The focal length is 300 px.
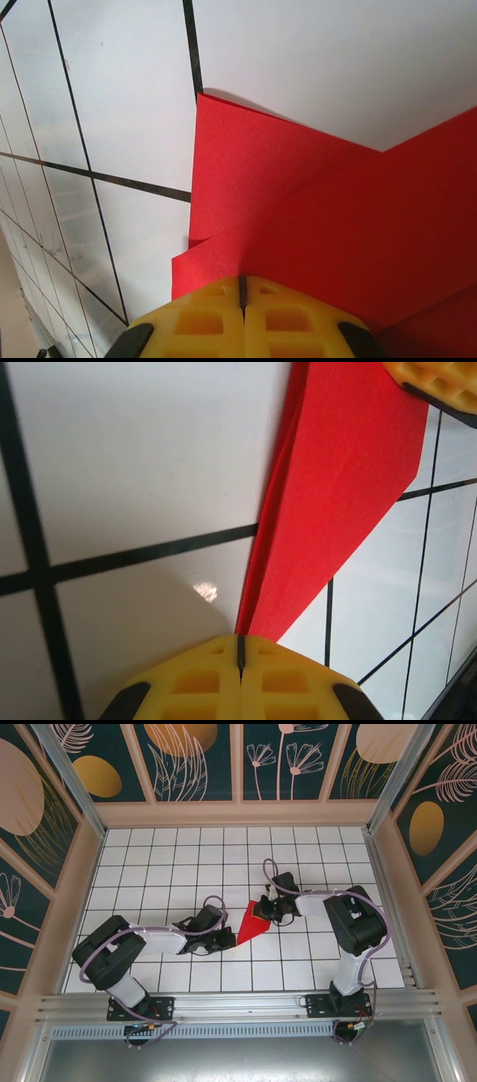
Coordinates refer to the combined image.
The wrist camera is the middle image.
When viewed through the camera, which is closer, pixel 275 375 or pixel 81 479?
pixel 81 479

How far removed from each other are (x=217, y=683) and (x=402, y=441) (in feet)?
0.456

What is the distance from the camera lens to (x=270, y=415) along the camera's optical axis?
9.0cm

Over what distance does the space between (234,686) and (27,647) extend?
45 millimetres

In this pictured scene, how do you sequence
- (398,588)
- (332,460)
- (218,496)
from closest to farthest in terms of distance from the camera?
1. (218,496)
2. (332,460)
3. (398,588)

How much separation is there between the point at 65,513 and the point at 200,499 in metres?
0.033

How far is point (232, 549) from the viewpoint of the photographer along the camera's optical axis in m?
0.090

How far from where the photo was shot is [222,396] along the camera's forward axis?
7.9 cm

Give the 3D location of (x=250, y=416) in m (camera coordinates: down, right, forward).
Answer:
(-0.036, 0.004, 0.085)

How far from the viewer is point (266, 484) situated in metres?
0.094

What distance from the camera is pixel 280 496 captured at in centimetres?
9.7

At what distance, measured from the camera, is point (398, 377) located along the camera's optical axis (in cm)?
12.1

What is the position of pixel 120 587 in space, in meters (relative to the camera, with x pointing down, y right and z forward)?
(0.011, -0.028, 0.071)

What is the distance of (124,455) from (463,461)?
23.3cm

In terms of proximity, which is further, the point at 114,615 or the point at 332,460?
the point at 332,460

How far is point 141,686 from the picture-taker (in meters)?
0.063

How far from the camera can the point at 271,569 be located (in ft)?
0.330

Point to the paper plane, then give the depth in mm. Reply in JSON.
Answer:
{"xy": [335, 495], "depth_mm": 117}
